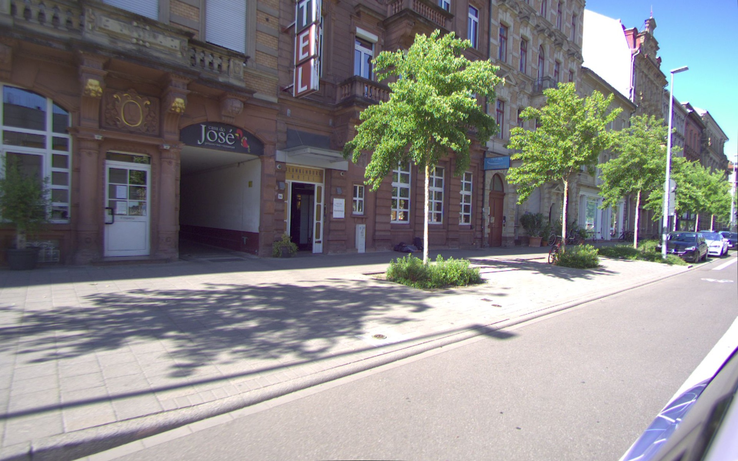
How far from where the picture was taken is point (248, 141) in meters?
11.4

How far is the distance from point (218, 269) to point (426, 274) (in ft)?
15.8

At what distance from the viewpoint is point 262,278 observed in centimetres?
815

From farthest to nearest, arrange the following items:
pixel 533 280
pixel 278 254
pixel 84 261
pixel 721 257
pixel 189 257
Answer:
pixel 721 257 → pixel 278 254 → pixel 189 257 → pixel 533 280 → pixel 84 261

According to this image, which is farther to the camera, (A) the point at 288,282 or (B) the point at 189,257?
(B) the point at 189,257

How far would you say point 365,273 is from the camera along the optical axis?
9766 millimetres

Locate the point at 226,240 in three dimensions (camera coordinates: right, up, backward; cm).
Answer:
(-508, -51, -1414)

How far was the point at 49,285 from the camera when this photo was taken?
643cm

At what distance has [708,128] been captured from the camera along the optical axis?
5834 cm

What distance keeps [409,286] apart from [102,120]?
8.06 meters

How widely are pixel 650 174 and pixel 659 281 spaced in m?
12.5

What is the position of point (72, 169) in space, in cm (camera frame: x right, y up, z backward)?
(-667, 125, -874)

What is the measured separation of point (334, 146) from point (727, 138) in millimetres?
95166

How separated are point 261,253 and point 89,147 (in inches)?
199

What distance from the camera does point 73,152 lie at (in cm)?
874

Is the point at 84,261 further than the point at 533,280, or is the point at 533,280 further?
the point at 533,280

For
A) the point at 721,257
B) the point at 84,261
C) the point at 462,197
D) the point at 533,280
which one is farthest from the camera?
the point at 721,257

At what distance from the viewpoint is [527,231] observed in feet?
74.5

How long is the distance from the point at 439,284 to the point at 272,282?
3.70 m

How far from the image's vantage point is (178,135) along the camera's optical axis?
399 inches

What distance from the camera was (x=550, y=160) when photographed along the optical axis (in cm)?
1547

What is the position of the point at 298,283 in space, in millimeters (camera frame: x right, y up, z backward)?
(-1319, -1121, -7713)

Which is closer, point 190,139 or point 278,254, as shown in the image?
point 190,139
